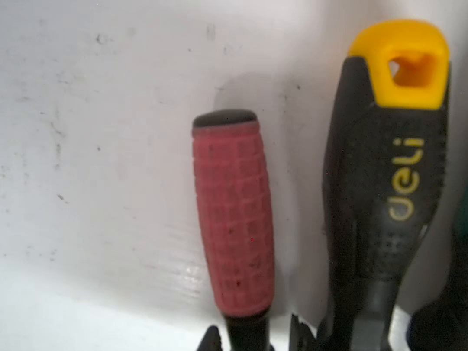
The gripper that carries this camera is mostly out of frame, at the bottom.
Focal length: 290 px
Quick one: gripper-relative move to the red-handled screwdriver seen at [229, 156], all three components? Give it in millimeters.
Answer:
Left: 7 mm; up: 58 mm; forward: 6 mm.
